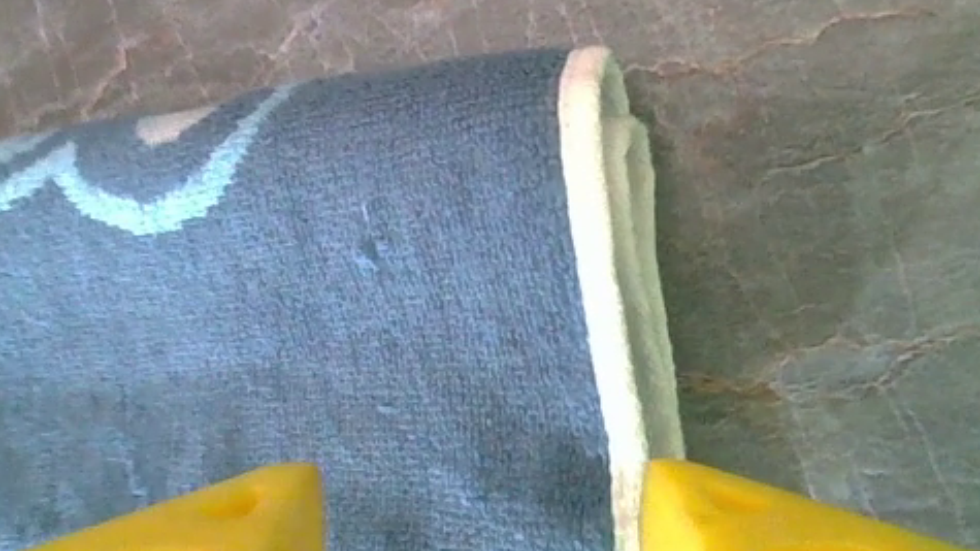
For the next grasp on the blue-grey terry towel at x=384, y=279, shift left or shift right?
left
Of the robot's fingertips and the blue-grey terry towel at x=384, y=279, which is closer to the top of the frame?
the blue-grey terry towel at x=384, y=279
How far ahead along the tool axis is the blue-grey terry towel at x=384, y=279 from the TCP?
~0.041 m
